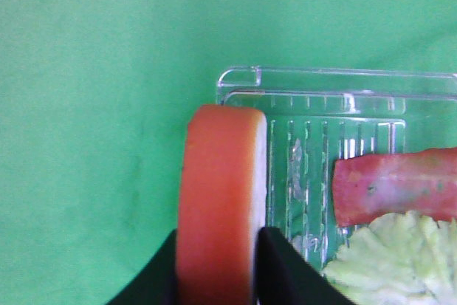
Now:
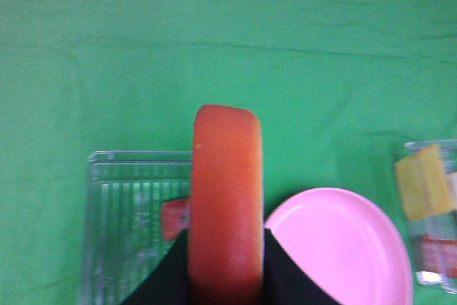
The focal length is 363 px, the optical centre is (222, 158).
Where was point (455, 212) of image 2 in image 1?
out of view
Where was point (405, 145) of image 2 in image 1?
out of view
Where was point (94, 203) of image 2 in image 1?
hidden
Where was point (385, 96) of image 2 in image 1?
out of view
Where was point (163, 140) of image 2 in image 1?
[344, 44]
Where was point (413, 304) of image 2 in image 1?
out of view
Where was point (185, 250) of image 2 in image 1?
on the gripper
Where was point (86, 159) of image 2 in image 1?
[211, 81]
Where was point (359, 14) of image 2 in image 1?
out of view
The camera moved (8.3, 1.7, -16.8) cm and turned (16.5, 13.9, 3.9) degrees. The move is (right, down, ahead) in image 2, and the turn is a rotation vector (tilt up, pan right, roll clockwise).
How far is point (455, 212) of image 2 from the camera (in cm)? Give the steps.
Match in image 1: out of view, so can't triangulate
Depth ≈ 54.5 cm
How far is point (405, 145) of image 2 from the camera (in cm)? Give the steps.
Match in image 1: out of view, so can't triangulate
Depth ≈ 54.9 cm
